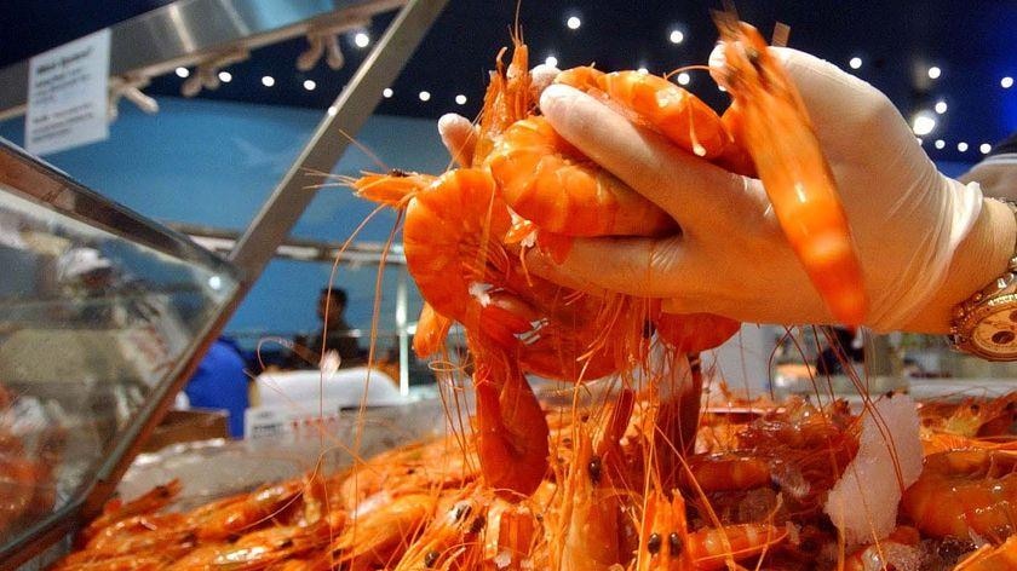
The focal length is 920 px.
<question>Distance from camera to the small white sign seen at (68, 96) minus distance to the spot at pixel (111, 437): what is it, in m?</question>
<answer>0.50 m</answer>
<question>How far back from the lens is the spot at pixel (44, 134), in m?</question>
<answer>1.64 m</answer>
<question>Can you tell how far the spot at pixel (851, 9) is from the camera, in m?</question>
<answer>1.87 m</answer>
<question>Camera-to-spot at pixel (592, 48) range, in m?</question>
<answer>1.86 m</answer>
